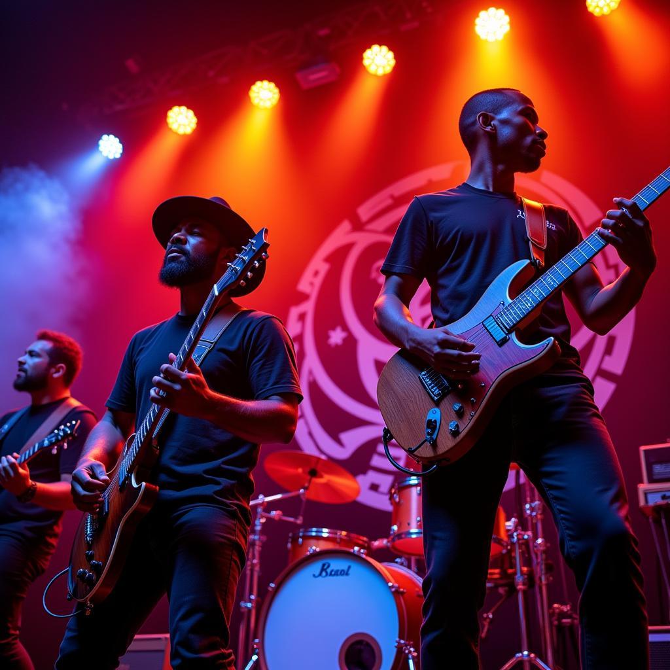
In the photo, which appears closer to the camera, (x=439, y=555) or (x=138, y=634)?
(x=439, y=555)

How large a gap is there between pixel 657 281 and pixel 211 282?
13.1 feet

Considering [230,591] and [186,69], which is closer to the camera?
[230,591]

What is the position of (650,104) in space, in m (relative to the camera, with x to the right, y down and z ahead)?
(2.75, -2.01, 6.20)

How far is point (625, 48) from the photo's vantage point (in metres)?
6.50

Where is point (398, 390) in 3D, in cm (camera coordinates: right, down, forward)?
(21, 19, 240)

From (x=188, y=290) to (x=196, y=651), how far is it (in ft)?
5.06

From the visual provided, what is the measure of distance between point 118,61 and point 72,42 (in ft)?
1.92

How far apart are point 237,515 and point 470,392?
91cm

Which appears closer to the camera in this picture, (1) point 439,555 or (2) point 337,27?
(1) point 439,555

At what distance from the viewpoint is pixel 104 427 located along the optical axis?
3068mm

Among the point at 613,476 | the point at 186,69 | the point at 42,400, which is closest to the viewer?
the point at 613,476

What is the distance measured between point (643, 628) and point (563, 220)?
1472mm

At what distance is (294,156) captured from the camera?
296 inches

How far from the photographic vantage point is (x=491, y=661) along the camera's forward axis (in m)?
5.16

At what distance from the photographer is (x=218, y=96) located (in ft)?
27.0

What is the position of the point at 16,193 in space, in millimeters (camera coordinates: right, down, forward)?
(-3389, -1501, 7570)

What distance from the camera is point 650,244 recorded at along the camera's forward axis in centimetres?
224

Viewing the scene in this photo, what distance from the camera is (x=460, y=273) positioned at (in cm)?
254

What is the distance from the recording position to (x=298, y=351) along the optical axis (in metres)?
6.66

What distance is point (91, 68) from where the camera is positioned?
7.90 m

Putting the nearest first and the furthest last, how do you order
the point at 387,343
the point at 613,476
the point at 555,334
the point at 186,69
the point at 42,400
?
the point at 613,476
the point at 555,334
the point at 42,400
the point at 387,343
the point at 186,69

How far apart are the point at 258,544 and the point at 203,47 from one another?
5406 mm
